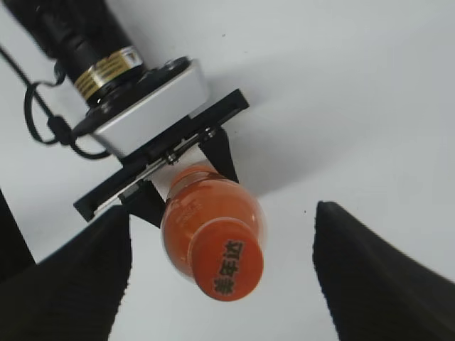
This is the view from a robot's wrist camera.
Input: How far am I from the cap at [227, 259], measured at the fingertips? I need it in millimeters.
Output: Approximately 16 millimeters.
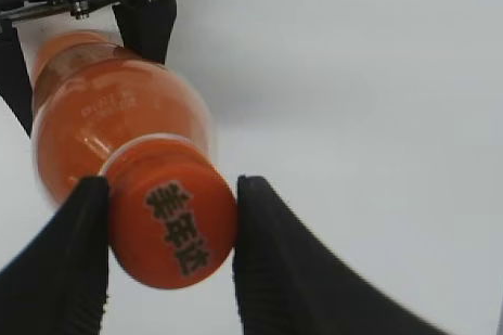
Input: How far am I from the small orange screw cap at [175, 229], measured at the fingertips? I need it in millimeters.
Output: Approximately 16 millimeters.
